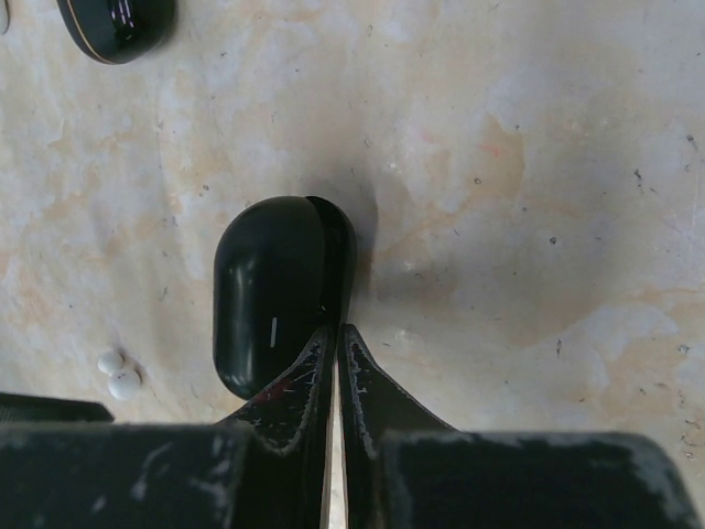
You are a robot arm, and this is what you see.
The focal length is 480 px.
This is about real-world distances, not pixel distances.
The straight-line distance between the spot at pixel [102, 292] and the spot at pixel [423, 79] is 0.212 meters.
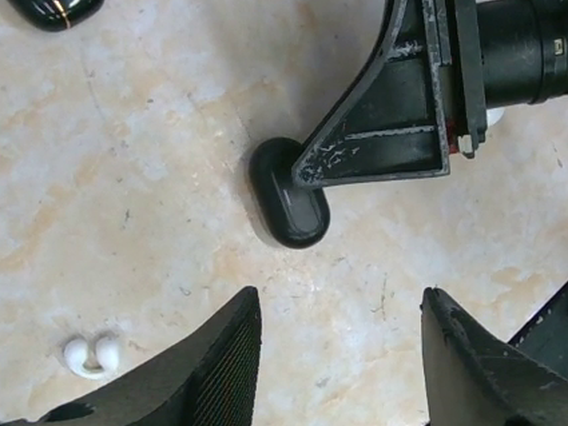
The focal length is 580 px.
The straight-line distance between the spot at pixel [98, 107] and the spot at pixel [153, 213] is 0.063 meters.
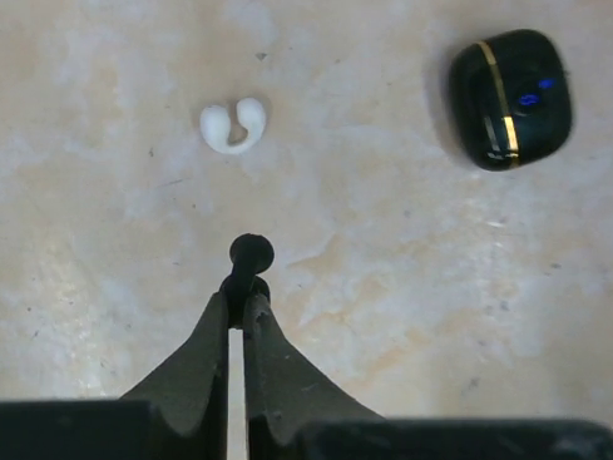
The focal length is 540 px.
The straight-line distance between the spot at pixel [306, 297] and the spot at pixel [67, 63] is 0.149 meters.
